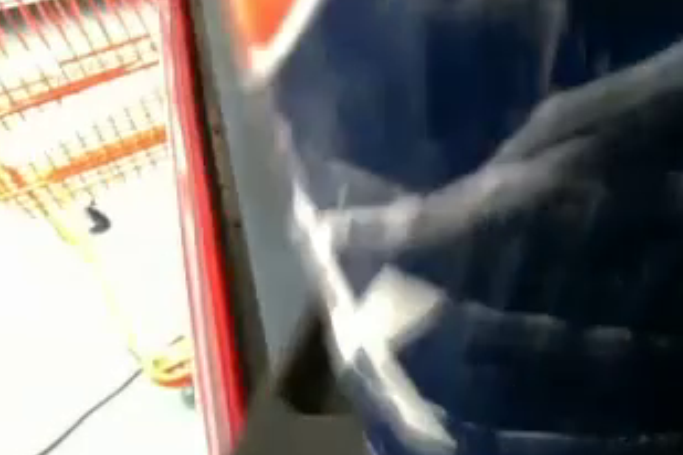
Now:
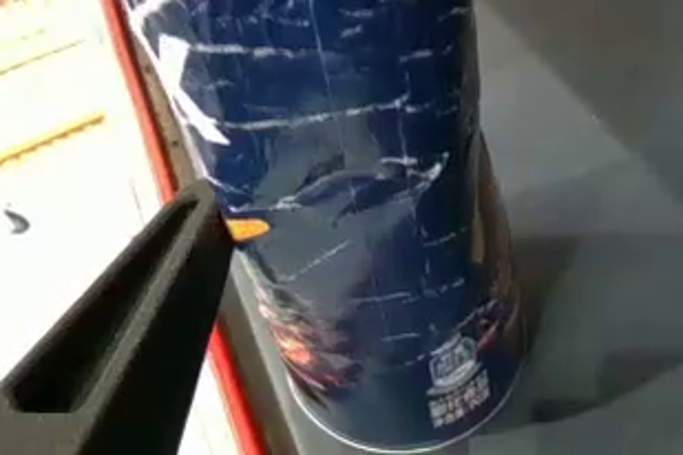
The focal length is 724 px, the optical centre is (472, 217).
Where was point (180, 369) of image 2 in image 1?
on the gripper
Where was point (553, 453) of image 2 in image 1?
out of view
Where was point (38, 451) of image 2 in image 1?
on the gripper
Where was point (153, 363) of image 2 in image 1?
on the gripper
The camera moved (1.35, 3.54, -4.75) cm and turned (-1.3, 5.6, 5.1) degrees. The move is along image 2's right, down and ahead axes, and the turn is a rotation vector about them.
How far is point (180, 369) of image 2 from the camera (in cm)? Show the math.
In image 1: it moves with the camera, so can't triangulate
Depth ≈ 9.7 cm
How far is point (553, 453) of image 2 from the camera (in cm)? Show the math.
In image 1: out of view, so can't triangulate
Depth ≈ 19.4 cm
